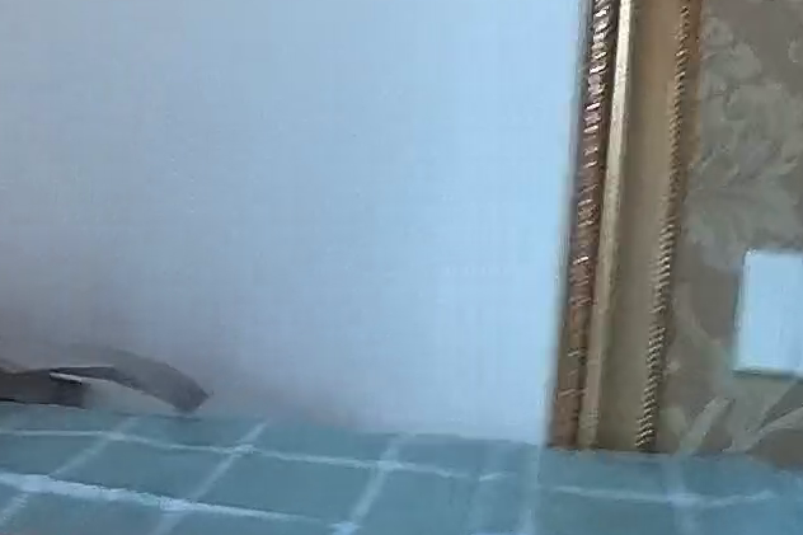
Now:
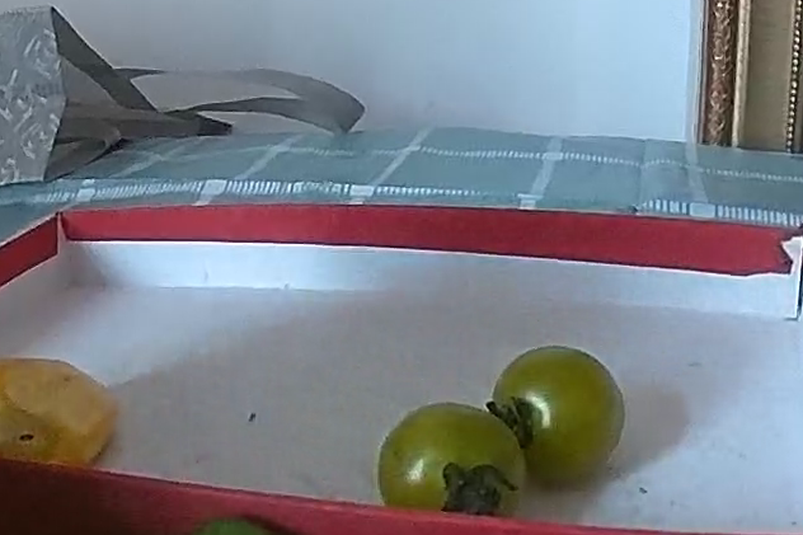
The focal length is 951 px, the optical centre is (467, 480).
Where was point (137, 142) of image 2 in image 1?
out of view
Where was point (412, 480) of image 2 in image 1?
out of view
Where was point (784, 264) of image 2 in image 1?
out of view
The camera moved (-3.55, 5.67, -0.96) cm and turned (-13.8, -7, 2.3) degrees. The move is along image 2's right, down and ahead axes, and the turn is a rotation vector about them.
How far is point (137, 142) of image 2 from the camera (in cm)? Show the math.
Match in image 1: out of view, so can't triangulate
Estimated depth ≈ 63.3 cm
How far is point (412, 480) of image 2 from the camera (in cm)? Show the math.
Match in image 1: out of view, so can't triangulate
Estimated depth ≈ 21.2 cm
